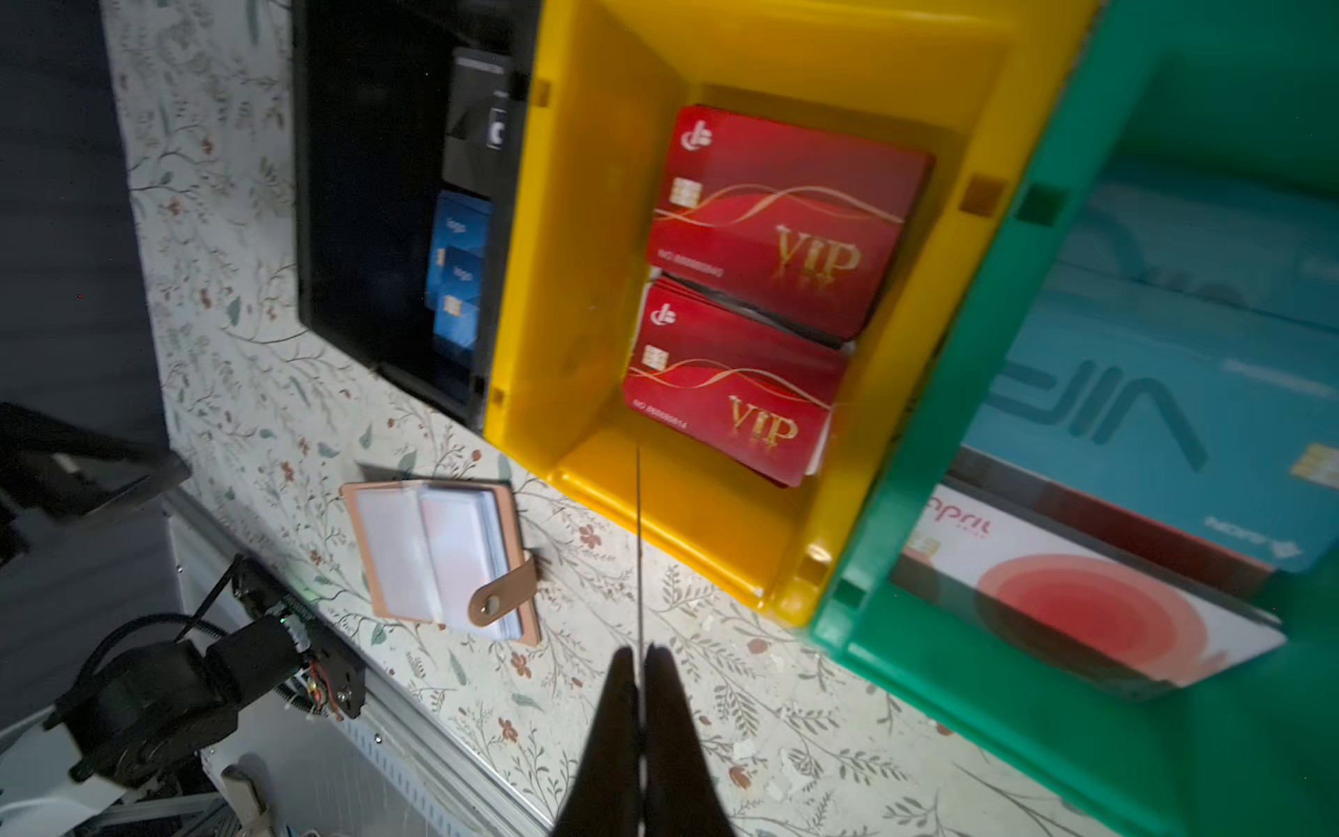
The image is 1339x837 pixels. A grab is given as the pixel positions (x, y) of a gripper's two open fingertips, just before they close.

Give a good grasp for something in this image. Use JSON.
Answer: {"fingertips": [[493, 538], [532, 633]]}

